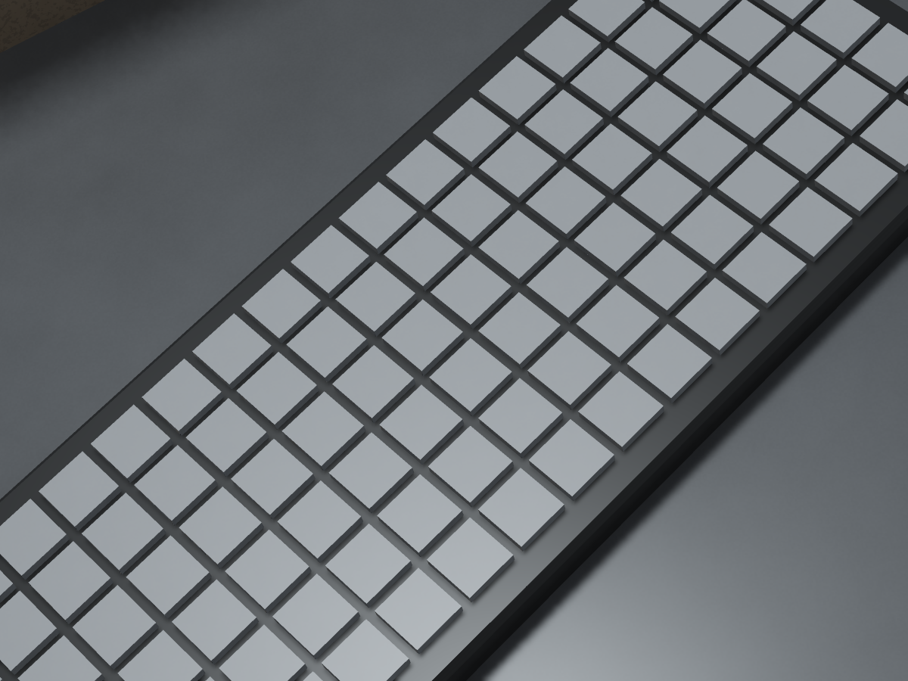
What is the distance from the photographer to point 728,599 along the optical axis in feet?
1.83

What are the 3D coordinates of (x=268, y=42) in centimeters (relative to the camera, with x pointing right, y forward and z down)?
(-5.8, 67.1, -9.3)

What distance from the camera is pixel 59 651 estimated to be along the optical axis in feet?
1.84

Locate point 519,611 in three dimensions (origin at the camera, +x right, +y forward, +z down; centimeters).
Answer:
(1.7, 55.4, 7.0)

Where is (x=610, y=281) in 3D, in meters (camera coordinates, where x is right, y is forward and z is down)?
(0.043, 0.593, -0.016)

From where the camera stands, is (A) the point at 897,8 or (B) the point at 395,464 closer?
(B) the point at 395,464

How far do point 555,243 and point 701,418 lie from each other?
67 mm

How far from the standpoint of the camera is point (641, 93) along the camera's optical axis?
623mm

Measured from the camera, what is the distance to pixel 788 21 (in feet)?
2.05

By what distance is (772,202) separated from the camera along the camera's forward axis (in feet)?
1.95

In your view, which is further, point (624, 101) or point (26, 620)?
point (624, 101)

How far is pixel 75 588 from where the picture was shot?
57.0cm

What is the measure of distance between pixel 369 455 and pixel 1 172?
16.8 cm

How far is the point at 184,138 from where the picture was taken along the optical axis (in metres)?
0.66

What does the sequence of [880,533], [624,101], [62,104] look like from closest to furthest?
[880,533] < [624,101] < [62,104]

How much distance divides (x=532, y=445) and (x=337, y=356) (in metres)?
0.06

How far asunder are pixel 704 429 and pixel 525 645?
75 millimetres

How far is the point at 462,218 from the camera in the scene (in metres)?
0.61

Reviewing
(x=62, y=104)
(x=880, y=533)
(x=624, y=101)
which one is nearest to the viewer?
(x=880, y=533)

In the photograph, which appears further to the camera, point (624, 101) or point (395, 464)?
point (624, 101)

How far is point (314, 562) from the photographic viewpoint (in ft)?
1.86

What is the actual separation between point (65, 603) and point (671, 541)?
0.16 metres

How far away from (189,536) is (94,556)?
0.089 ft
